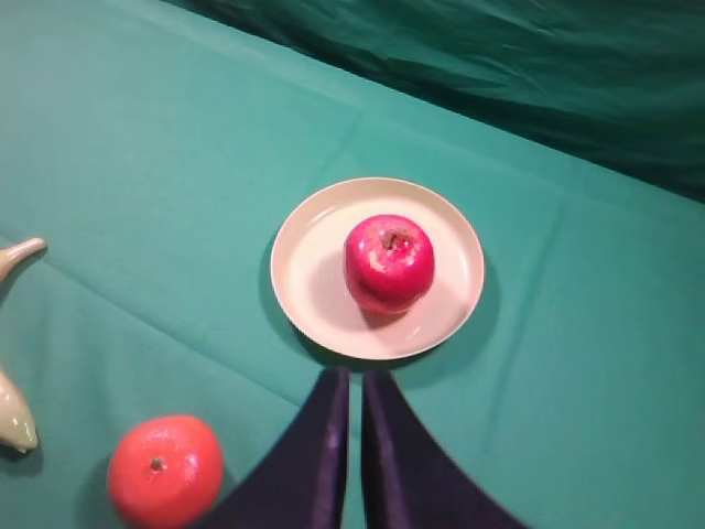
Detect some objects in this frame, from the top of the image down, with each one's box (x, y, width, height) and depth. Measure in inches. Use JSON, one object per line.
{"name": "white plate", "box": [271, 177, 214, 183], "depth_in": 18.9}
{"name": "red apple", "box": [344, 215, 91, 99], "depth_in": 16.2}
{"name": "red apple", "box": [107, 415, 117, 114], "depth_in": 13.8}

